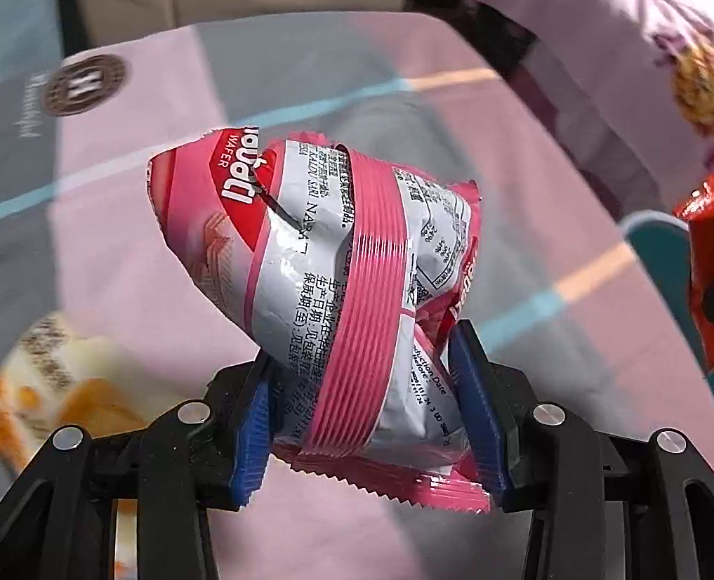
**Question:** Depth of pixel [199, 201] from the viewer?
**Answer:** Depth: 0.084 m.

**Question:** From where the camera stands, is pixel [342, 69] or pixel [165, 333] closer?
**Answer:** That would be pixel [165, 333].

**Question:** What depth does the camera see pixel [119, 462] at?
**Answer:** It's 0.071 m away.

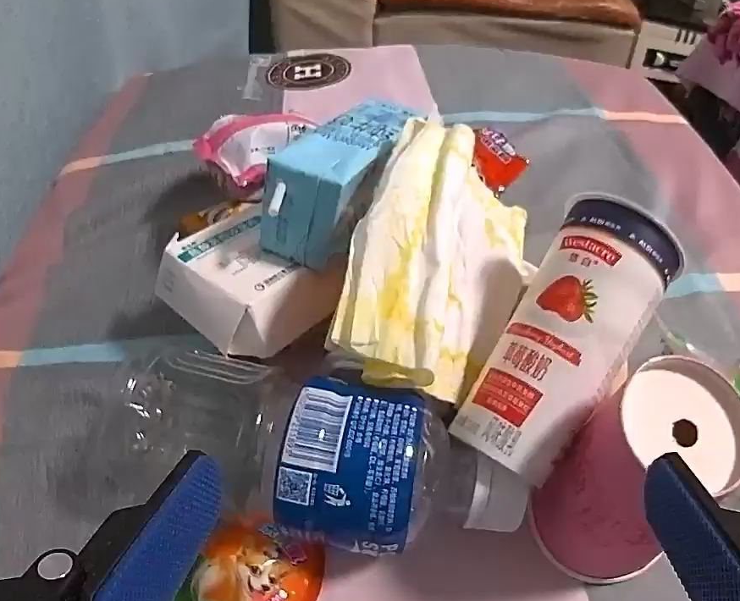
**Question:** Depth of pixel [409, 312] from the viewer?
**Answer:** Depth: 0.185 m.

**Question:** From where the camera stands, is pixel [116, 67] or pixel [598, 481] closer?
**Answer:** That would be pixel [598, 481].

**Question:** What depth does the camera see pixel [378, 524] at?
**Answer:** It's 0.159 m away.

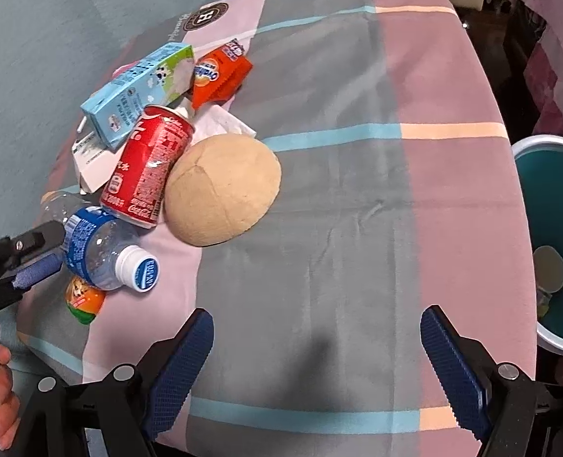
**Question:** Depth of pixel [431, 399] from the viewer?
**Answer:** Depth: 0.144 m.

**Question:** From where the camera stands, is pixel [130, 137] or pixel [274, 22] closer?
**Answer:** That would be pixel [130, 137].

**Question:** What depth does the camera see pixel [306, 433] at?
**Answer:** It's 0.158 m away.

